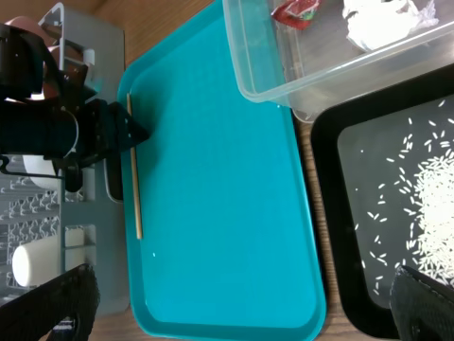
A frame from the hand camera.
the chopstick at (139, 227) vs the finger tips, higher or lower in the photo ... higher
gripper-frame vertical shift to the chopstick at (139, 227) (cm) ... down: 20.2
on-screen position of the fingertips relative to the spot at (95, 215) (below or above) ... below
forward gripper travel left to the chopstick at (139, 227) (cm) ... 31.3
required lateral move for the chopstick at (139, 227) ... left
